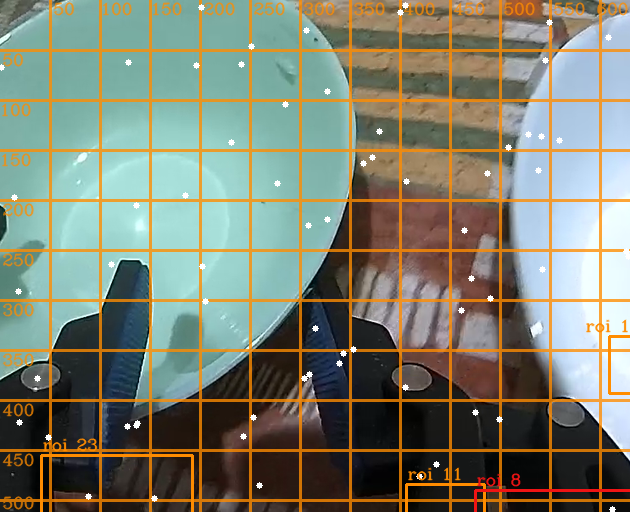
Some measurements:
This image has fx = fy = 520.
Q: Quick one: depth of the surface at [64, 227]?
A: Around 165 mm
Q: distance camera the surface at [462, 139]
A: Around 164 mm
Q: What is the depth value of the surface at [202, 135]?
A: Around 167 mm
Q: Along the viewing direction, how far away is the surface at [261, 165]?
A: Around 157 mm
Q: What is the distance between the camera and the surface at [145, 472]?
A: Around 131 mm
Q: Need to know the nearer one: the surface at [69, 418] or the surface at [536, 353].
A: The surface at [69, 418]
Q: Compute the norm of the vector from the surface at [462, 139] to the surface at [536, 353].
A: Around 85 mm
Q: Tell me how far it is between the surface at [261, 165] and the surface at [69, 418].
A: Around 103 mm
